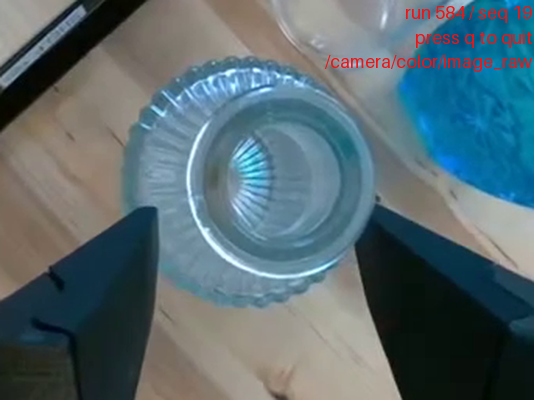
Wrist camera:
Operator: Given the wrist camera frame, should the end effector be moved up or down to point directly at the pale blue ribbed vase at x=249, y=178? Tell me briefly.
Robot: Up, in the camera frame.
